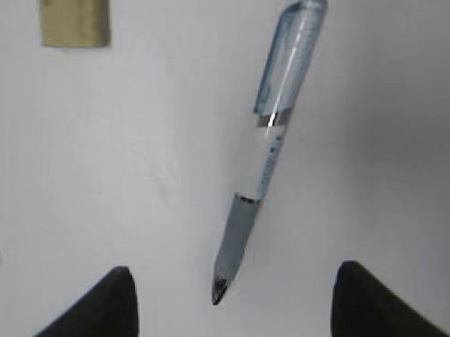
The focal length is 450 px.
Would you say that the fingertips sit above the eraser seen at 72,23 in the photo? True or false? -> False.
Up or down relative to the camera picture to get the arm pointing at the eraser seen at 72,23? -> up
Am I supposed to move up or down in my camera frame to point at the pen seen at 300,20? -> up
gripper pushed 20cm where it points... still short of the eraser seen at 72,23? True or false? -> False.
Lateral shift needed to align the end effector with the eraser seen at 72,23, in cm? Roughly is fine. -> 6 left
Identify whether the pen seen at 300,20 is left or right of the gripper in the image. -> right
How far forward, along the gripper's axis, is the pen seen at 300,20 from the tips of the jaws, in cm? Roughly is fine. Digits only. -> 9
